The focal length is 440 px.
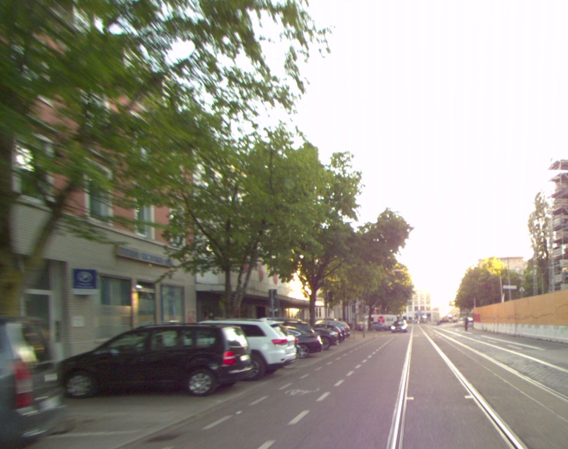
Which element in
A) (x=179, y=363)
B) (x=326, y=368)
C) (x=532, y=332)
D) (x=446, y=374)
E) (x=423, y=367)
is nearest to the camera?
(x=179, y=363)

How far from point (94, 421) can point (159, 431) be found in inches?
68.4

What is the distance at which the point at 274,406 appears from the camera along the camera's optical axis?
30.0ft

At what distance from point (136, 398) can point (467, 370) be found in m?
8.98

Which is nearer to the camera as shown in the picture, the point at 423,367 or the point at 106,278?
the point at 423,367

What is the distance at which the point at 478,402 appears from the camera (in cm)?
734

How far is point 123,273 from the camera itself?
18.7 meters

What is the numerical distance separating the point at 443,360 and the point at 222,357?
9.22 m

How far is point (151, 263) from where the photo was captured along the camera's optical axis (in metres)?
20.2

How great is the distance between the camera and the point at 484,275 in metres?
71.5

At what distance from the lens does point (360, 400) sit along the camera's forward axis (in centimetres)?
866

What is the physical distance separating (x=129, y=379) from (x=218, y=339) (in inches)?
81.3

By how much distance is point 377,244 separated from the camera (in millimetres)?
24928

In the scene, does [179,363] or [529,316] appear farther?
[529,316]

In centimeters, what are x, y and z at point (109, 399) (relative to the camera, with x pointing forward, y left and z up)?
(1148, 403, -424)

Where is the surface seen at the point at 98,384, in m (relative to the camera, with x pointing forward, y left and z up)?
(10.79, 3.98, -3.64)

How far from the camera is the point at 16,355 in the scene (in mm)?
5902

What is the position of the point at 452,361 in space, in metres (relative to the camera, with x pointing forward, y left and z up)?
(14.48, -6.02, -4.83)

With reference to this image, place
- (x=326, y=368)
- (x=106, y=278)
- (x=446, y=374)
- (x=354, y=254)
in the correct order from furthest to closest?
1. (x=354, y=254)
2. (x=106, y=278)
3. (x=326, y=368)
4. (x=446, y=374)

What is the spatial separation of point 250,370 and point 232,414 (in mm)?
2630

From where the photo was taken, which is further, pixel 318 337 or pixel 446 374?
pixel 318 337

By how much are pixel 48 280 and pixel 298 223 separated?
7.99m

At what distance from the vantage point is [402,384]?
10.0 metres
